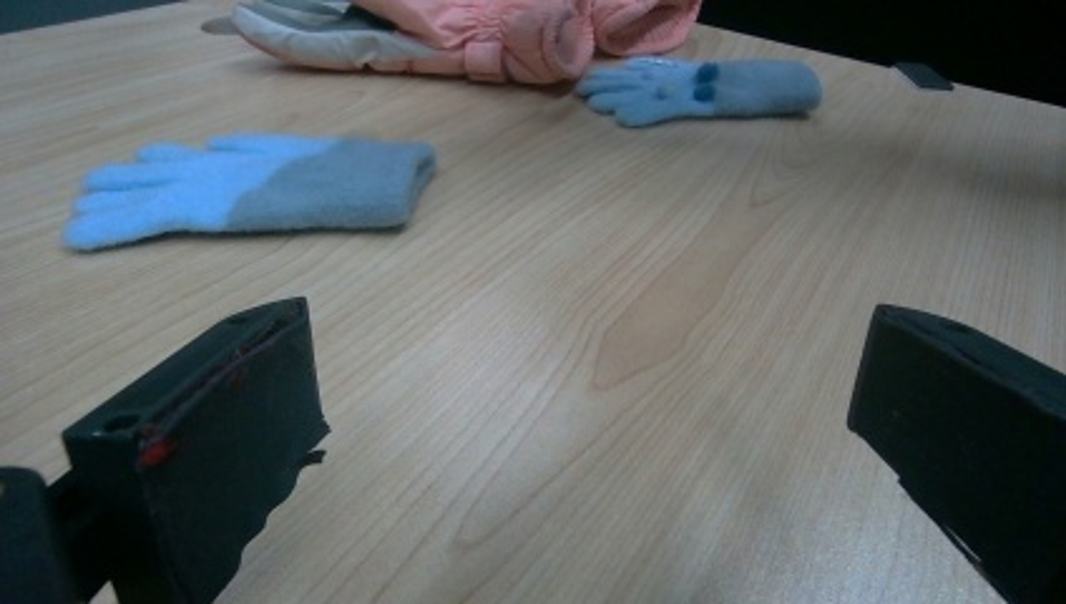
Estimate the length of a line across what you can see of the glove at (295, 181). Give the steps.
True span ≈ 13.8 cm
Endpoints: (78, 199), (434, 171)
Apparent span = √((434 − 78)² + (199 − 171)²) = 357 px
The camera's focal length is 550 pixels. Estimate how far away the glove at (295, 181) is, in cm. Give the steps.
Distance from the camera = focal length × true span / apparent span = 550 × 13.8 / 357 = 21.3 cm
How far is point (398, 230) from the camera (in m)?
0.213
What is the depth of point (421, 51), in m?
0.313
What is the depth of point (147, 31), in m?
0.381
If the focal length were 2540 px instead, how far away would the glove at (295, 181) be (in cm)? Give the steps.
Distance from the camera = focal length × true span / apparent span = 2540 × 13.8 / 357 = 98.2 cm
